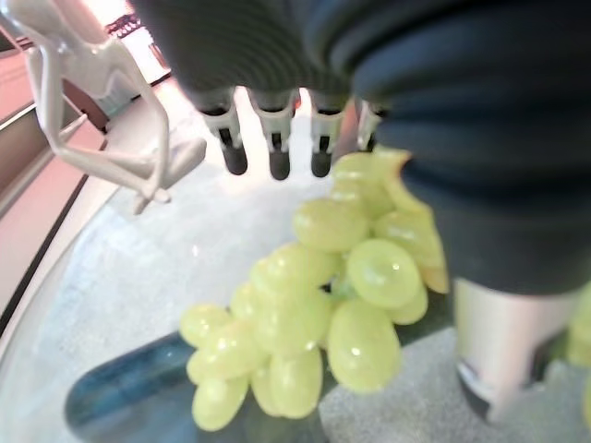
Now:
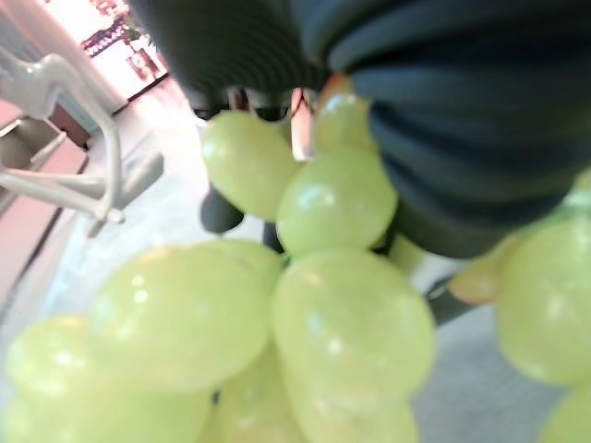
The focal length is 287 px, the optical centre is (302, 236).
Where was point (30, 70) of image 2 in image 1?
[94, 51]
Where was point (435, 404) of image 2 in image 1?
hidden
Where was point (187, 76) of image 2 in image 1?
on the gripper
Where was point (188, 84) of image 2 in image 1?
on the gripper
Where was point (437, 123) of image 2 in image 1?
on the gripper
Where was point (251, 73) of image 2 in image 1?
on the gripper
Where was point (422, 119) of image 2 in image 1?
on the gripper
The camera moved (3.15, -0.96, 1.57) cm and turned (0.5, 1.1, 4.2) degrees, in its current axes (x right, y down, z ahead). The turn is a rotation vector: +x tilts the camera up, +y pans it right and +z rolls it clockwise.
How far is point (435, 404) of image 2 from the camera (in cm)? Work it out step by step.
Same point in image 1: hidden, so can't triangulate
Estimated depth ≈ 12.2 cm
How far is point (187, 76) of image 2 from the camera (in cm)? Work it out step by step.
Same point in image 1: it moves with the camera, so can't triangulate
Estimated depth ≈ 7.7 cm
